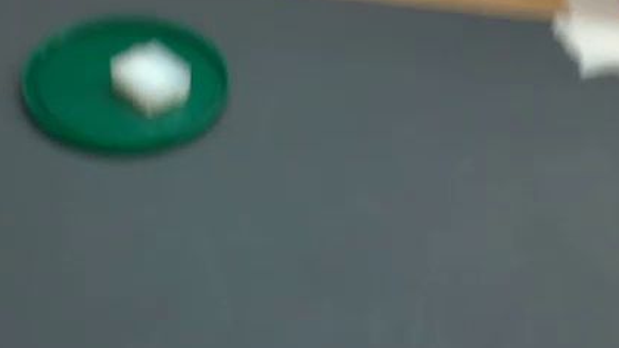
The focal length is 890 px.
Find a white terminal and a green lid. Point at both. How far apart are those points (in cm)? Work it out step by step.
White terminal: at (148, 77), depth ≈ 37.2 cm
Green lid: at (68, 109), depth ≈ 36.7 cm
Gap across the image ≈ 3.5 cm
Depth gap = 37.2 − 36.7 = 0.5 cm
Total distance = √(gap across the image² + depth gap²) = √(3.5² + 0.5²) = 3.5 cm
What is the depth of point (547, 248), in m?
0.337
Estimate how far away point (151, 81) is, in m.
0.370
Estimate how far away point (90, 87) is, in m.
0.378
